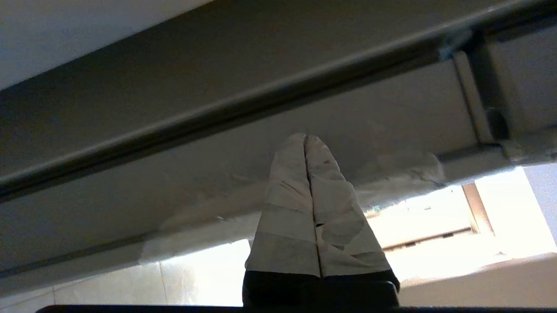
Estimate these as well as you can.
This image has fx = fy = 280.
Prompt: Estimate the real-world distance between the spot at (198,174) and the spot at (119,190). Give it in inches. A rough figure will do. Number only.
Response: 2

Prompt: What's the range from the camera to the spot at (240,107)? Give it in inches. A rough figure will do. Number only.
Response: 6

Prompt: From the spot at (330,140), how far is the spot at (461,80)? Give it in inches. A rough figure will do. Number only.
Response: 3

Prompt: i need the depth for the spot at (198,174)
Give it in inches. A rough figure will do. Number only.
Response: 6

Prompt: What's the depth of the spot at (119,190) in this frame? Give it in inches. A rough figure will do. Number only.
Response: 7

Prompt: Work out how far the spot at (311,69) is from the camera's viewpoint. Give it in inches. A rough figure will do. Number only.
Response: 5

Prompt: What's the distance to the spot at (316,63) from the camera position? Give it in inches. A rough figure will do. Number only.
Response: 5

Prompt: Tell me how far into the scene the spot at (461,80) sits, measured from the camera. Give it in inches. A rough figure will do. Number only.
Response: 5

